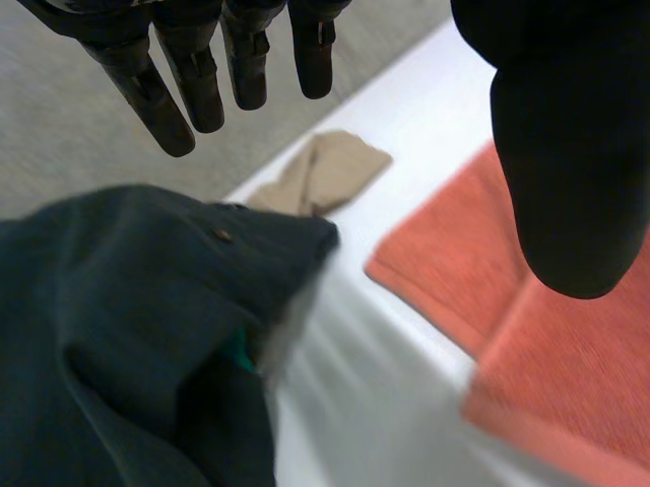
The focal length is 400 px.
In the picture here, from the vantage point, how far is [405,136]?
0.504 m

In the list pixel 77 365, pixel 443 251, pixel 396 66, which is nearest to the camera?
pixel 77 365

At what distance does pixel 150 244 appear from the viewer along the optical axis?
0.257 metres

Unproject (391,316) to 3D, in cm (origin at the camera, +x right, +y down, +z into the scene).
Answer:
(5.2, 5.5, 31.5)

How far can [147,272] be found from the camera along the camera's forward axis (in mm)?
241

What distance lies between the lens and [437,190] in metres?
0.396

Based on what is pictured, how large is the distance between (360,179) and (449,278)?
0.640 ft

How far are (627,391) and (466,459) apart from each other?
0.300ft

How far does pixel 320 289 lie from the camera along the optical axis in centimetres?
36.7

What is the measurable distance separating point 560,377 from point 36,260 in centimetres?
32.8

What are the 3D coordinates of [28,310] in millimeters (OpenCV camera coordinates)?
(-182, 39, 242)

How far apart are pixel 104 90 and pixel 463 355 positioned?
1.908 ft

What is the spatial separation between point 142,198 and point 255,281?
0.352ft

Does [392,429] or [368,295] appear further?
[368,295]

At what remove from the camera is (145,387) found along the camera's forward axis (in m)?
0.200

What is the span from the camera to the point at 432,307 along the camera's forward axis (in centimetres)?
30.2

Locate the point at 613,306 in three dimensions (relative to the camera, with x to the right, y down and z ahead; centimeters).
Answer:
(17.1, 3.6, 23.5)

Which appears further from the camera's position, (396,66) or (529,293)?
(396,66)

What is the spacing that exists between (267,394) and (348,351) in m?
0.071

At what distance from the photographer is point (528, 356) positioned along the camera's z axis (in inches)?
9.41

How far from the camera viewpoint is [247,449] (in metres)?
0.260

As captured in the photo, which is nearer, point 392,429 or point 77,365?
point 77,365

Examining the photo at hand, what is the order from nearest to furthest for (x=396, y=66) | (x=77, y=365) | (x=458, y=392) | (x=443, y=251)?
(x=77, y=365), (x=458, y=392), (x=443, y=251), (x=396, y=66)
